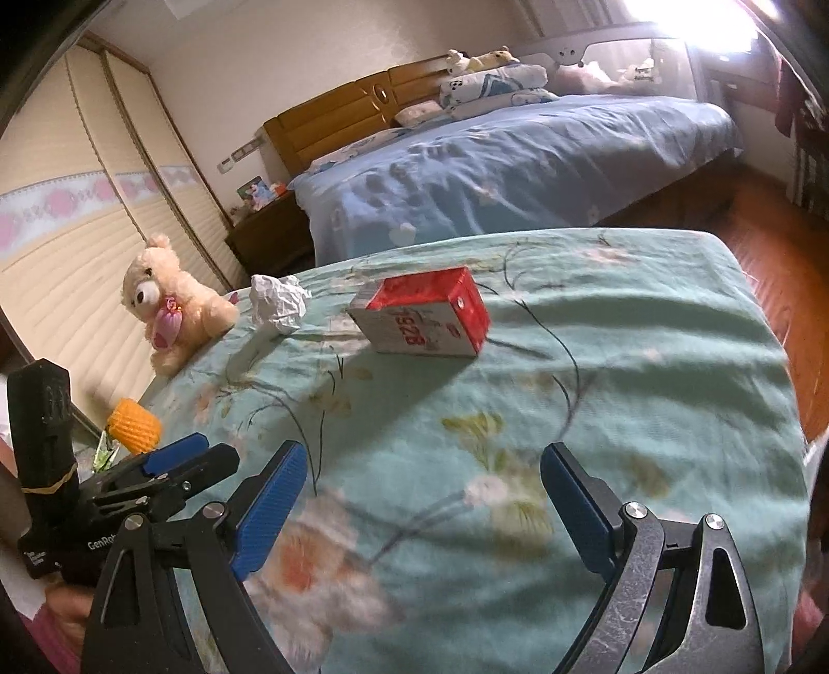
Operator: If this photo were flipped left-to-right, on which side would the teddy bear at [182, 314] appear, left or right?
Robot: Right.
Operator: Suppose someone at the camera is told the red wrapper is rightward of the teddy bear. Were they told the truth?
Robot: Yes.
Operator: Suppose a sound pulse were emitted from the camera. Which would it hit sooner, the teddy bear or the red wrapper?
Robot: The red wrapper.
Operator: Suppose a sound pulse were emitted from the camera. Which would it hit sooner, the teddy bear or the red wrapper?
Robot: The red wrapper.
